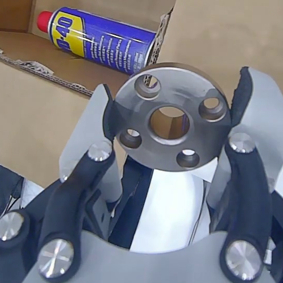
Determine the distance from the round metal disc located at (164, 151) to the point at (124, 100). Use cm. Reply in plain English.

Around 3.0 cm, point to point.

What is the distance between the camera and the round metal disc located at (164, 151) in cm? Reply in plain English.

It's 12.0 cm away.

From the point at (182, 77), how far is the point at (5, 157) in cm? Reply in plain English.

Somewhere around 26.4 cm.

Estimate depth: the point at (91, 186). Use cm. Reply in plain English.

Roughly 8.8 cm from the viewpoint.

